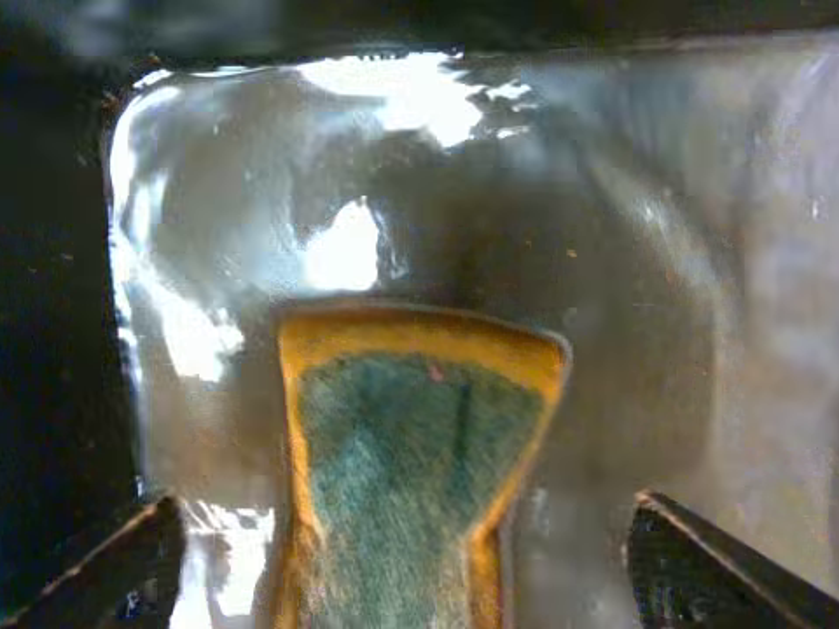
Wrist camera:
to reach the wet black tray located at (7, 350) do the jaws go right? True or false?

False.

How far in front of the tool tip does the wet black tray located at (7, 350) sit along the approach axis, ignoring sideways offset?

1.1 centimeters.

